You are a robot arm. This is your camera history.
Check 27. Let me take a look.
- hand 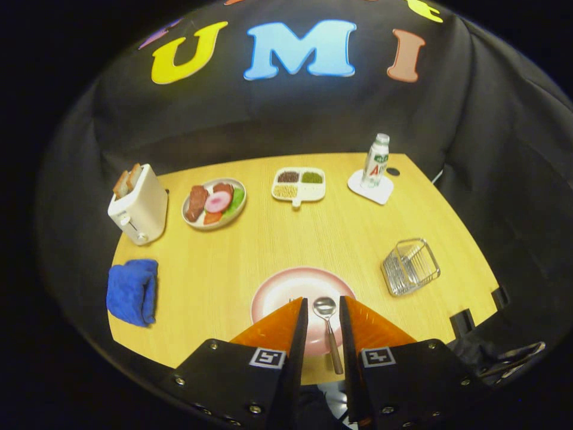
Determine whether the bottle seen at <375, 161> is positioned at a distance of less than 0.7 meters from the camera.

yes

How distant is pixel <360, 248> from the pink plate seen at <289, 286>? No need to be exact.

0.19 meters

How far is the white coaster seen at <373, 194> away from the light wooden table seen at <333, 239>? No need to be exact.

0.23 meters

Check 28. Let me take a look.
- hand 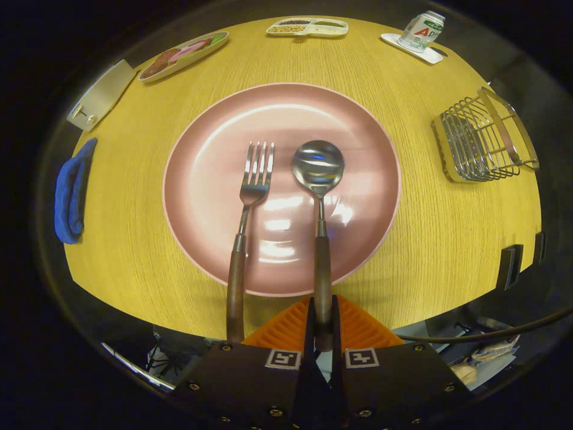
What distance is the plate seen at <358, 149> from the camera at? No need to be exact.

0.16 meters

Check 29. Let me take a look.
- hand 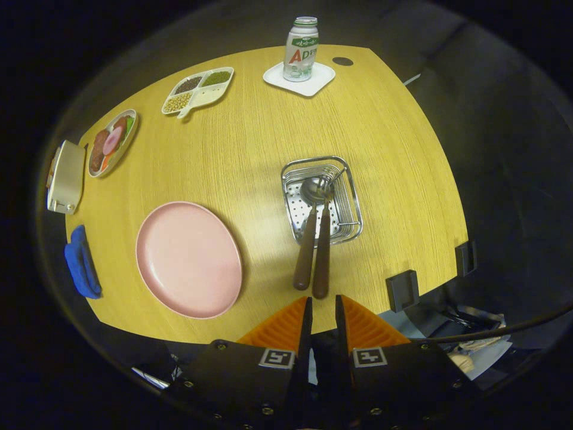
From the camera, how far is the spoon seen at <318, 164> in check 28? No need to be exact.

0.15 meters

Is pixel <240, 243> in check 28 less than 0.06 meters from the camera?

no

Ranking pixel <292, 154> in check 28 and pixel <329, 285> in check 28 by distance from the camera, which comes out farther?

pixel <292, 154> in check 28

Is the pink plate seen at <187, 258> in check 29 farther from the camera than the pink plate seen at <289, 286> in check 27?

no

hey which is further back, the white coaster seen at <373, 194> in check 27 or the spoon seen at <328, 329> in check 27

the white coaster

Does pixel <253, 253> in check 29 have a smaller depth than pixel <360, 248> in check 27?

yes

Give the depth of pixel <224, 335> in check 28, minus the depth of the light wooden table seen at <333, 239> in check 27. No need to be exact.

-0.28 meters

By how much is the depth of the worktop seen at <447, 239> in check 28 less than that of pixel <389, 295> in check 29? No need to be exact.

0.11 meters

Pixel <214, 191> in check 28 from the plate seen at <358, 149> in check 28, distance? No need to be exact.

0.14 meters

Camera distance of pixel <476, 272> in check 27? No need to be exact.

0.31 meters

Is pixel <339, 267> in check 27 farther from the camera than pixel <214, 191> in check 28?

yes

